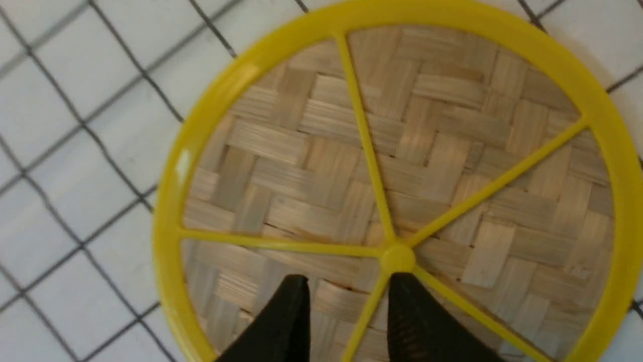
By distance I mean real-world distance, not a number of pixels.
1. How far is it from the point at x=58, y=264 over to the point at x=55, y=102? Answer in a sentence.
The estimated distance from the point at x=55, y=102 to the point at x=58, y=264 is 8.0 cm.
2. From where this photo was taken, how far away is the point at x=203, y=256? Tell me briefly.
The depth of the point at x=203, y=256 is 20.2 cm.
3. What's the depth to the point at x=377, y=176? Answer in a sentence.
From where the picture was taken, the point at x=377, y=176 is about 19.1 cm away.
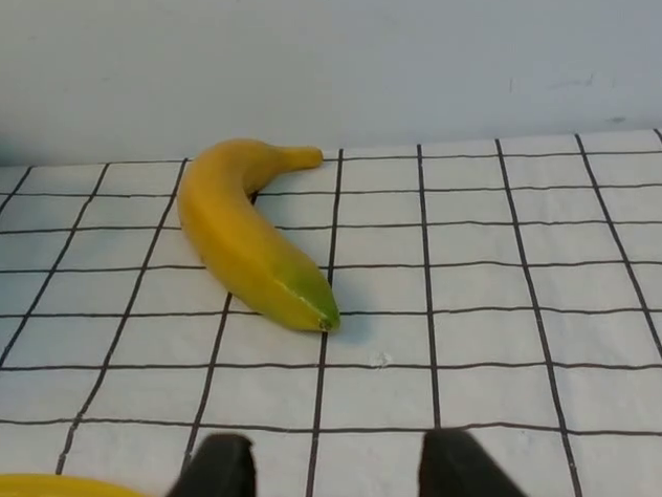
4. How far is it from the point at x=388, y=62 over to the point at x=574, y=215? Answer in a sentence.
The estimated distance from the point at x=574, y=215 to the point at x=388, y=62 is 13.8 cm.
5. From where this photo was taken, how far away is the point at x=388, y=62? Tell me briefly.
The depth of the point at x=388, y=62 is 54.0 cm.
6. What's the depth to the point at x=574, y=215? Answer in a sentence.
From where the picture was taken, the point at x=574, y=215 is about 48.7 cm away.
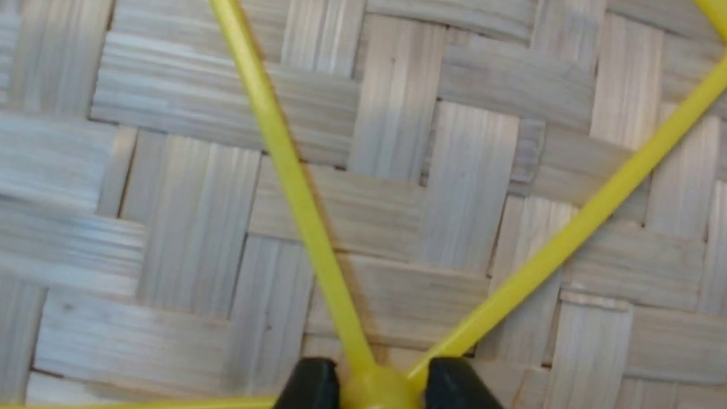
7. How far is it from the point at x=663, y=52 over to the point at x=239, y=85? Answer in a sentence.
The estimated distance from the point at x=239, y=85 to the point at x=663, y=52 is 7.2 cm.
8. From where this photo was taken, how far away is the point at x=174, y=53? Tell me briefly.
The depth of the point at x=174, y=53 is 11.7 cm.
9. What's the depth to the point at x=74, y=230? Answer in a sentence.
From where the picture was taken, the point at x=74, y=230 is about 11.4 cm away.
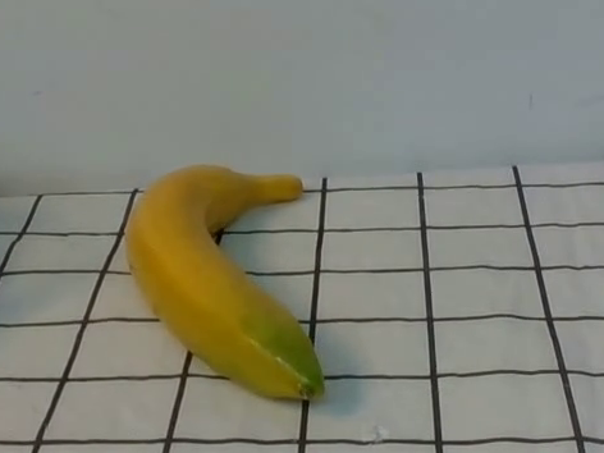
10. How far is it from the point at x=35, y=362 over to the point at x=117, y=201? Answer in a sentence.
The estimated distance from the point at x=117, y=201 to the point at x=35, y=362 is 14.1 cm.
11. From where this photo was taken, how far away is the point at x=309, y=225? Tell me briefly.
The depth of the point at x=309, y=225 is 53.7 cm.
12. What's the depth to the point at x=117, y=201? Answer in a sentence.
From where the picture was taken, the point at x=117, y=201 is about 57.9 cm away.
